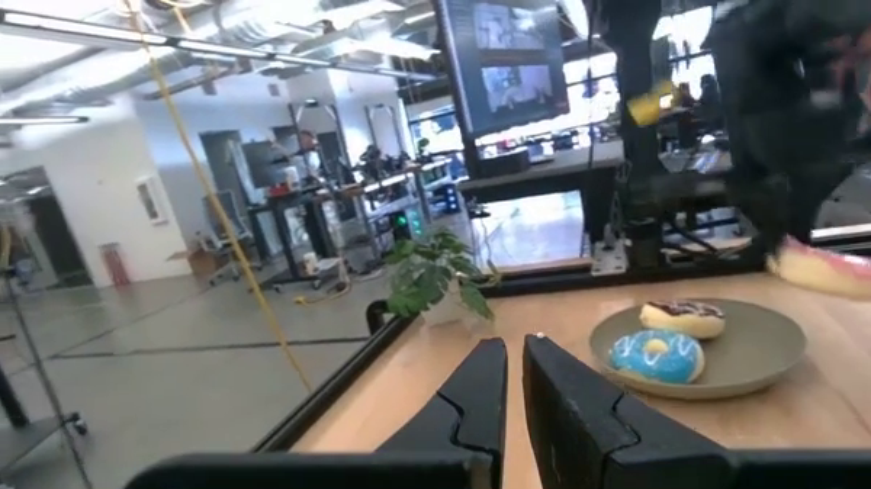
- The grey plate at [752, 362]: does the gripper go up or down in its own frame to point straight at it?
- down
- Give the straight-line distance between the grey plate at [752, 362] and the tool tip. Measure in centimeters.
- 41.5 centimeters
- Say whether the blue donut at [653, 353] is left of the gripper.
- no
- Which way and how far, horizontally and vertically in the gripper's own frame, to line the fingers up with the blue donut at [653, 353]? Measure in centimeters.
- 16.5 centimeters to the right, then 17.1 centimeters down
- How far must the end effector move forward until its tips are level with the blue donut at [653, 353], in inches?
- 11.4 inches
